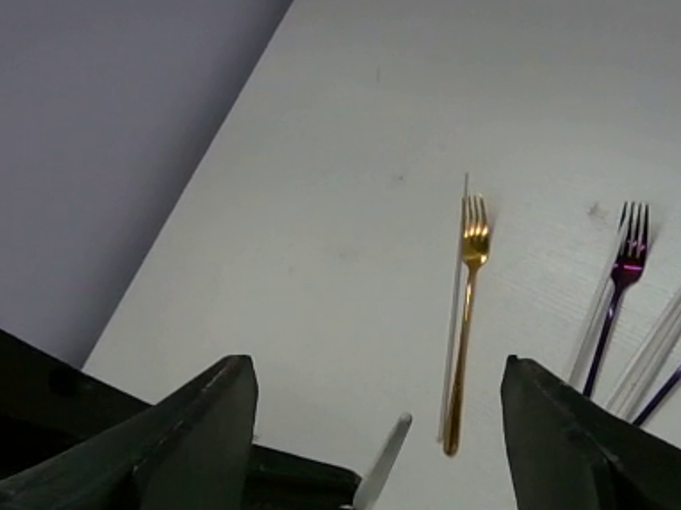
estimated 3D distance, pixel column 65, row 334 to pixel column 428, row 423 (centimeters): 49.0
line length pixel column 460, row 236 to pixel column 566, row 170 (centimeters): 10.2
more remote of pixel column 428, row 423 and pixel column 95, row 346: pixel column 95, row 346
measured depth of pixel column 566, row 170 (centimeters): 56.2
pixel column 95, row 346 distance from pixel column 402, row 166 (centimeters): 42.7
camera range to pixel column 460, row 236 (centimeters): 59.7
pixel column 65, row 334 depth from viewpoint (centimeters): 83.8
